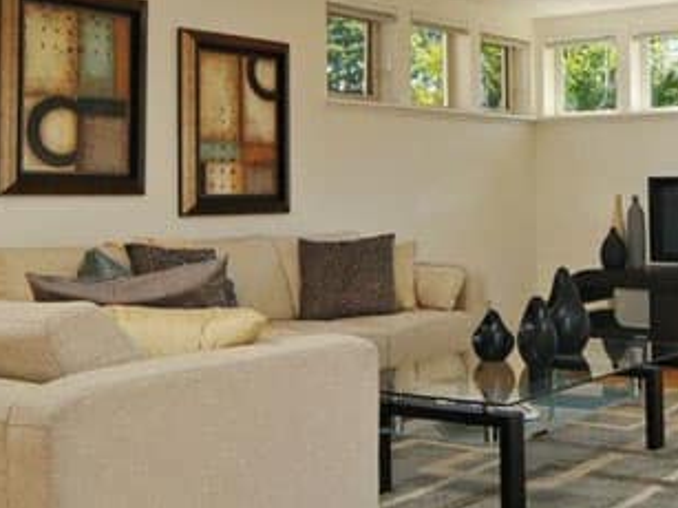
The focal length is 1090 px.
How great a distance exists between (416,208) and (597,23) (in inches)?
74.8

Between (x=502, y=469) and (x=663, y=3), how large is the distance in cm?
429

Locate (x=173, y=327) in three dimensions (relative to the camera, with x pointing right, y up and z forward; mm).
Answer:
(-400, -181, 2922)

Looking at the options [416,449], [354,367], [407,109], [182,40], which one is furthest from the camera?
[407,109]

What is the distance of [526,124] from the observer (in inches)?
298

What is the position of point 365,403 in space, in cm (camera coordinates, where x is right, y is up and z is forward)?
(7, -37, 279)

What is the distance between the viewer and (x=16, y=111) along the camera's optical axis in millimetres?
4790

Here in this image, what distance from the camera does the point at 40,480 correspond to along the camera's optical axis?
219 cm

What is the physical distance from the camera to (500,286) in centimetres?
735

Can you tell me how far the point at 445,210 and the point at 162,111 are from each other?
7.10 feet

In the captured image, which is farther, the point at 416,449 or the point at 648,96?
the point at 648,96

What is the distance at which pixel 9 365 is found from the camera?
2.41m

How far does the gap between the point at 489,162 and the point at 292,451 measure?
486cm

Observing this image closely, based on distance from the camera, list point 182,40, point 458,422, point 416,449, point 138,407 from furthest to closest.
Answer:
point 182,40 > point 416,449 > point 458,422 > point 138,407

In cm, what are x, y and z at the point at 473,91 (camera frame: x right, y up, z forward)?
(88, 106, 708)

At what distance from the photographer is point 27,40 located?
4.84m

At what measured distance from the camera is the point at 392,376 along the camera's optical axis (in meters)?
4.06

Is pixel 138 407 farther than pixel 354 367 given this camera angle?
No

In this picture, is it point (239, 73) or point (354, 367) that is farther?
point (239, 73)

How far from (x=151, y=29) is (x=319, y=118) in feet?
3.70

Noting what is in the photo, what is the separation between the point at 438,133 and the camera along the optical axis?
685 cm

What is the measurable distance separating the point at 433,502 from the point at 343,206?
2.75m

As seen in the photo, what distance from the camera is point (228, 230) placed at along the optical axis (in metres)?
5.66
